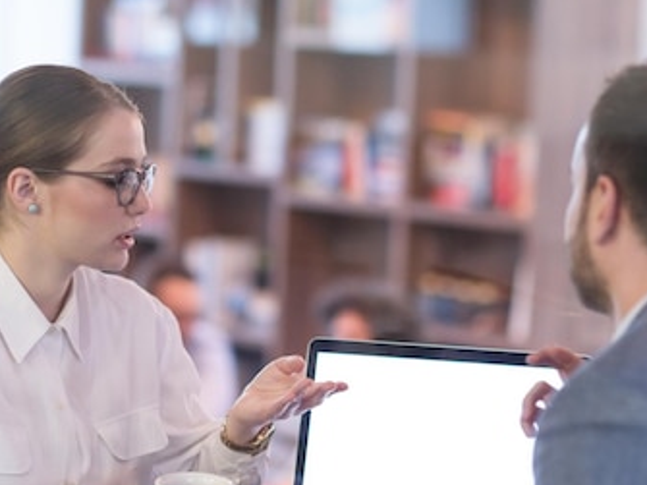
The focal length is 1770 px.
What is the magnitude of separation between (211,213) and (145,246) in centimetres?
25

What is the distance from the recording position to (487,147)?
4882mm

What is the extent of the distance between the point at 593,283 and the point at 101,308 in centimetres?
76

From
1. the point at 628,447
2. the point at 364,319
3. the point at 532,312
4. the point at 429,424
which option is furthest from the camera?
the point at 532,312

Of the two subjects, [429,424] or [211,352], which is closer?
[429,424]

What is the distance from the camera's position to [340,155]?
5334 millimetres

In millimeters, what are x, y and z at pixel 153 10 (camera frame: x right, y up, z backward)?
(-567, 774, -5943)

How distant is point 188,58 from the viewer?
5783 mm

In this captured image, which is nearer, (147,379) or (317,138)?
(147,379)

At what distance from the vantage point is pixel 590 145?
1.47m

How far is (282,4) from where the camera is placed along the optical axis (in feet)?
18.4

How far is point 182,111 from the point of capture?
5.77 m

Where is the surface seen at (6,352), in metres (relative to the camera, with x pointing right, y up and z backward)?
(-0.34, -0.12, -1.94)

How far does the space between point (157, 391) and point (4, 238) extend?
269 mm

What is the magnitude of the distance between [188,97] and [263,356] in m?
0.99

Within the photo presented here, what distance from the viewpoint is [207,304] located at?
5.61m

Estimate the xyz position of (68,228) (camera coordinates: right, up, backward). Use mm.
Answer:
(-281, 15, -1961)

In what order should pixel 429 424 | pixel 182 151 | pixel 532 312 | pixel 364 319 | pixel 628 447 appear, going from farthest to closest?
pixel 182 151 > pixel 532 312 > pixel 364 319 > pixel 429 424 > pixel 628 447

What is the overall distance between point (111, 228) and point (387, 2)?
3333 millimetres

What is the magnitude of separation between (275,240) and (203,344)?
166cm

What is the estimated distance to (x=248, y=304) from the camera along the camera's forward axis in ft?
18.2

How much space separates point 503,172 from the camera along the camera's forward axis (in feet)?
16.0
